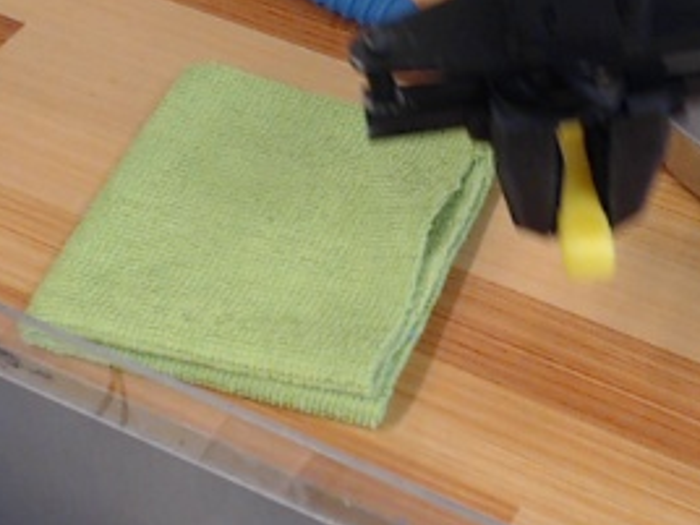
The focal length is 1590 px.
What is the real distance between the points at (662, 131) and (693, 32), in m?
0.03
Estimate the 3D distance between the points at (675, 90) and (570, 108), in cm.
2.6
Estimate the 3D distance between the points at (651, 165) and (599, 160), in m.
0.03
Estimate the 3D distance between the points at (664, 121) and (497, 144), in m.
0.04
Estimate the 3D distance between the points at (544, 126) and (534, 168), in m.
0.01
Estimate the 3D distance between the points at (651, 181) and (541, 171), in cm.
3.0
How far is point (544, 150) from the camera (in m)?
0.37
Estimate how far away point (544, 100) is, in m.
0.37
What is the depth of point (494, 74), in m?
0.37
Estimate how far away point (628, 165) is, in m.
0.38
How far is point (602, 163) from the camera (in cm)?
40.9
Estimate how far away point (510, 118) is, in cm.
36.5
